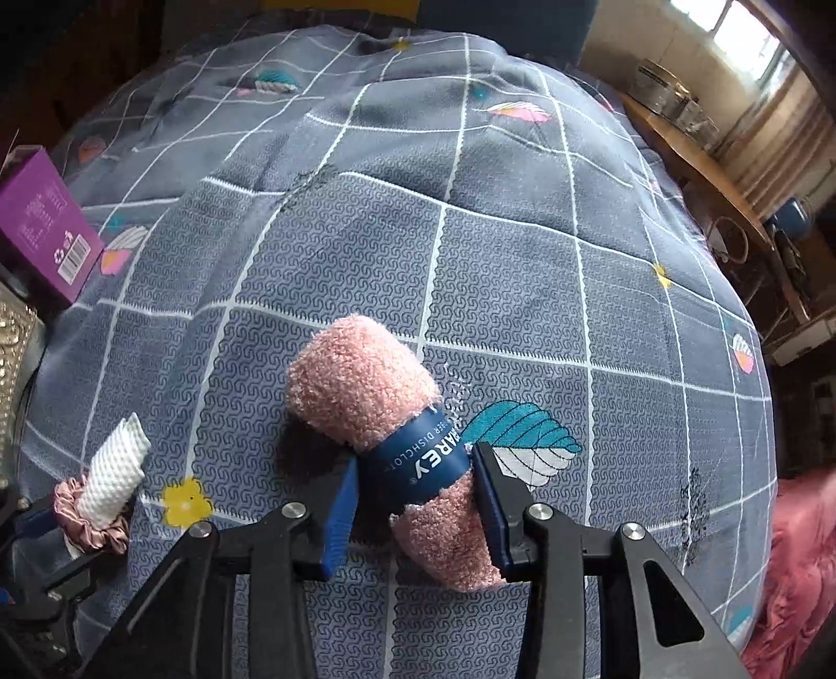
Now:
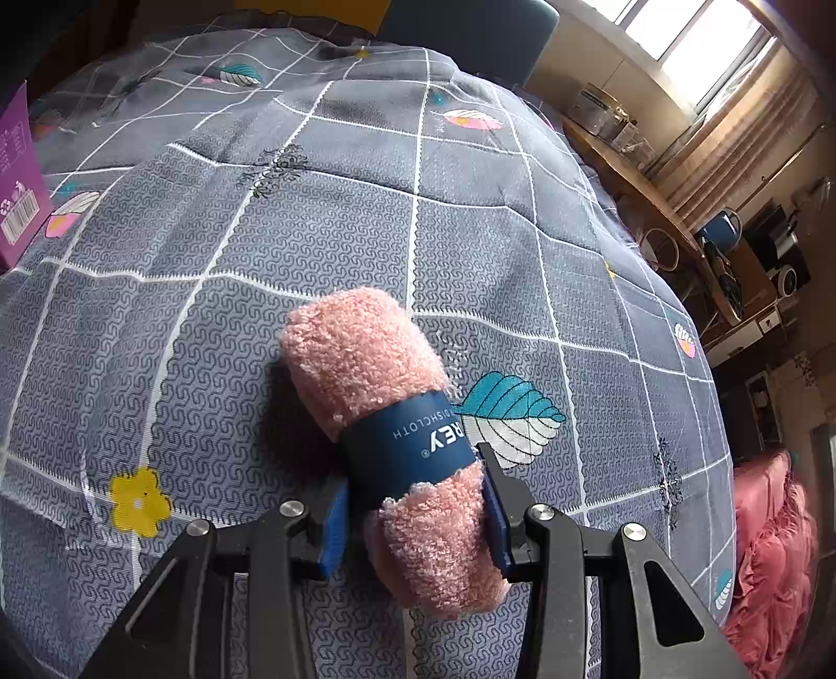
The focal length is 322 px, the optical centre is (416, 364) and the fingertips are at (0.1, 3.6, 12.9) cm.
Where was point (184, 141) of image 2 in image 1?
[218, 173]
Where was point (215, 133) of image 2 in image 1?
[248, 162]
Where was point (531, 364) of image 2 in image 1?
[551, 392]
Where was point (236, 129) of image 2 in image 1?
[269, 154]
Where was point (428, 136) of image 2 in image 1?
[470, 132]
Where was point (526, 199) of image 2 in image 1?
[564, 210]
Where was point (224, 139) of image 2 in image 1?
[258, 166]
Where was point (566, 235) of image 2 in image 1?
[615, 242]
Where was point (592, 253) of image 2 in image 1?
[641, 262]
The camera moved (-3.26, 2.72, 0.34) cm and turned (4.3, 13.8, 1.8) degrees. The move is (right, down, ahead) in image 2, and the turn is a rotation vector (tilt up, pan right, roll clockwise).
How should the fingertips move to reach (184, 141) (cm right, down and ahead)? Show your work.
Same point in image 1: (218, 173)
Lens distortion: too large to triangulate
Depth by eye ≈ 14.4 cm
Right of the camera ≈ -16.9 cm
Down from the camera ≈ -16.3 cm
Offset = (right, down, depth) - fingertips = (-16.9, -16.3, 14.4) - (0.1, 3.6, 12.9) = (-17.0, -19.9, 1.5) cm
Is that point where the fingertips would close? no
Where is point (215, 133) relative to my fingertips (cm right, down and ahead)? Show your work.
Same point in image 1: (248, 162)
Lens distortion: too large to triangulate
Depth by eye ≈ 16.1 cm
Right of the camera ≈ -15.3 cm
Down from the camera ≈ -17.6 cm
Offset = (right, down, depth) - fingertips = (-15.3, -17.6, 16.1) - (0.1, 3.6, 12.9) = (-15.4, -21.2, 3.2) cm
Is that point where the fingertips would close? no
